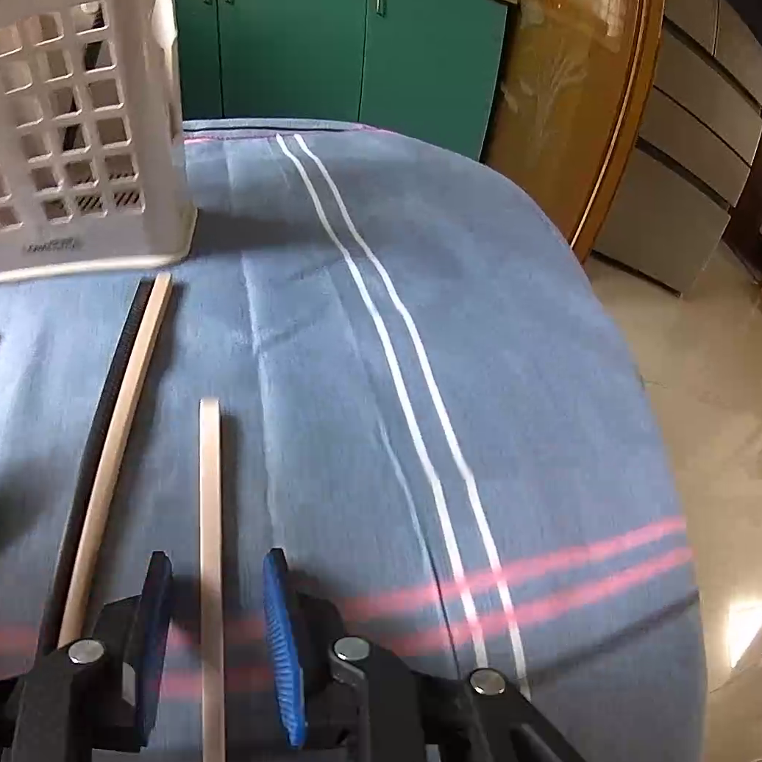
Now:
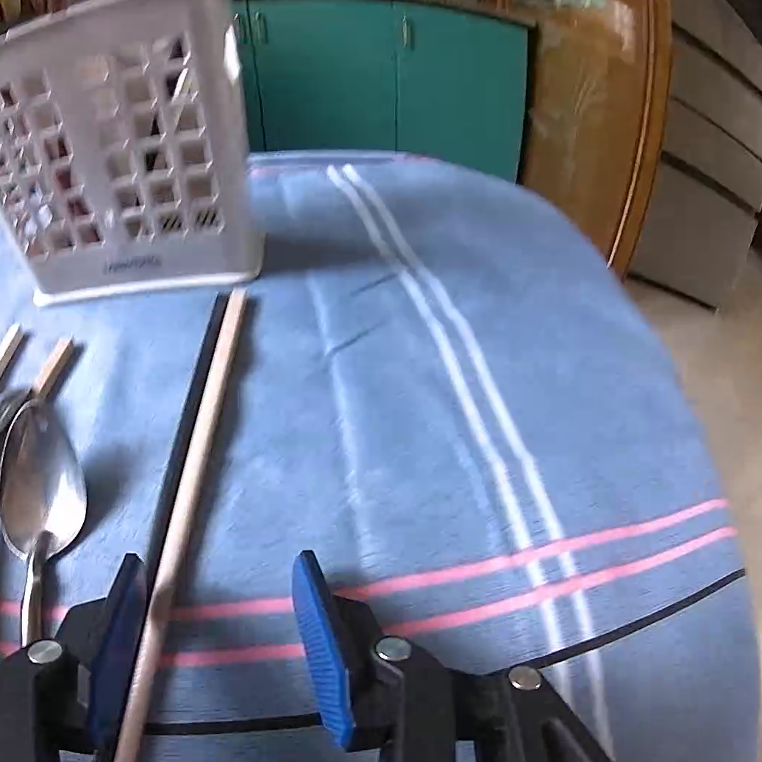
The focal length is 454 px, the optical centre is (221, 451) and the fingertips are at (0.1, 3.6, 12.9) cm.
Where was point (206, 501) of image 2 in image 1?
[117, 517]
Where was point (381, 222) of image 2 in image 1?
[327, 199]
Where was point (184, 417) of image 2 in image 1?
[97, 419]
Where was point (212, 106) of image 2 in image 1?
[132, 79]
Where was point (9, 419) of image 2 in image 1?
out of view
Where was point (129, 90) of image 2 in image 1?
[50, 62]
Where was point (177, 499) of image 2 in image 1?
[87, 514]
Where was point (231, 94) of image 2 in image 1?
[159, 64]
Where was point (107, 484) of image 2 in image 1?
[15, 499]
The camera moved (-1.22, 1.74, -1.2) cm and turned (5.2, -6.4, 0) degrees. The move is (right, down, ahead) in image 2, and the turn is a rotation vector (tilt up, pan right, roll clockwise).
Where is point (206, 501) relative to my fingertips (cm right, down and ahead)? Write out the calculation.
In image 1: (117, 517)
Lens distortion: small
Corrected for the turn = (117, 517) rotated by (-5.2, 6.4, 0) degrees = (168, 558)
Parallax in y = 558 - 501 = 57 px
Pixels from centre = 558 - 451 = 107 px
Depth = (focal length * move down - pixels from centre * move ahead) / parallax = (454 * 1.74 - 107 * (-1.2)) / 57 = (789.96 - (-128.4)) / 57 = 918.36 / 57 = 16.1 cm
Right of the camera = (x - centre x) * depth / focal length = (206 - 221) * 16.1 / 454 = -0.5 cm
Down from the camera = (y - centre y) * depth / focal length = (501 - 451) * 16.1 / 454 = 1.8 cm
Offset = (right, down, depth) - fingertips = (-0.5, 1.8, 16.1) - (0.1, 3.6, 12.9) = (-0.6, -1.8, 3.2) cm
Between the fingers? no
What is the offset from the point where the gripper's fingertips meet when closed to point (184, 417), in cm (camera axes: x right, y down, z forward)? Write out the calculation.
In image 1: (97, 419)
Lens distortion: small
Corrected for the turn = (97, 419) rotated by (-5.2, 6.4, 0) degrees = (150, 461)
Parallax in y = 461 - 417 = 44 px
Pixels from centre = 461 - 451 = 10 px
Depth = (focal length * move down - pixels from centre * move ahead) / parallax = (454 * 1.74 - 10 * (-1.2)) / 44 = (789.96 - (-12)) / 44 = 801.96 / 44 = 18.2 cm
Right of the camera = (x - centre x) * depth / focal length = (184 - 221) * 18.2 / 454 = -1.5 cm
Down from the camera = (y - centre y) * depth / focal length = (417 - 451) * 18.2 / 454 = -1.4 cm
Offset = (right, down, depth) - fingertips = (-1.5, -1.4, 18.2) - (0.1, 3.6, 12.9) = (-1.6, -5.0, 5.3) cm
Between the fingers? no
